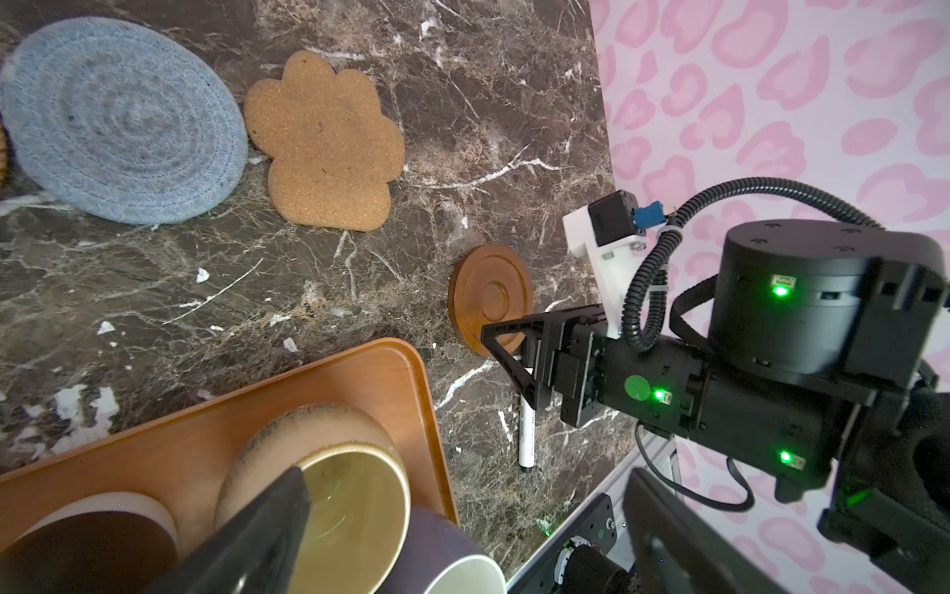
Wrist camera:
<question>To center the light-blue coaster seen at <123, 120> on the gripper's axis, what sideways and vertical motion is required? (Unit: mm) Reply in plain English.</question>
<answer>To center the light-blue coaster seen at <123, 120> on the tool axis, the gripper moves 192mm to the left and 87mm up.</answer>
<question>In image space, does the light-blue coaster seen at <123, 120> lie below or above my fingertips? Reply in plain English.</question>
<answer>The light-blue coaster seen at <123, 120> appears above the fingertips in the photo.</answer>
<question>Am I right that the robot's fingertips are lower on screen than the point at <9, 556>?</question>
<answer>No.</answer>
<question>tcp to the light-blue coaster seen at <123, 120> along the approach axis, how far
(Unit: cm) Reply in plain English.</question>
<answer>Along where the gripper points, the separation between its tips and the light-blue coaster seen at <123, 120> is 15.4cm.</answer>
